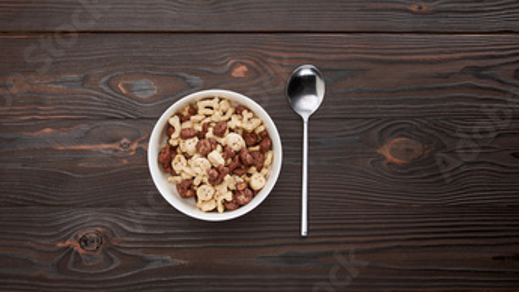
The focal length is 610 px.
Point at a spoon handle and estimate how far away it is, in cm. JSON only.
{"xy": [304, 184], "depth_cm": 69.6}
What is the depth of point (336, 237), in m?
0.714
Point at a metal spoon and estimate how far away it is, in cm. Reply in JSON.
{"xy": [306, 107], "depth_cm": 70.1}
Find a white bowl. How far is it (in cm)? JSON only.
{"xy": [172, 187], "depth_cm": 68.0}
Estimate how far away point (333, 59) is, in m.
0.720
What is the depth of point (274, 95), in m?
0.716
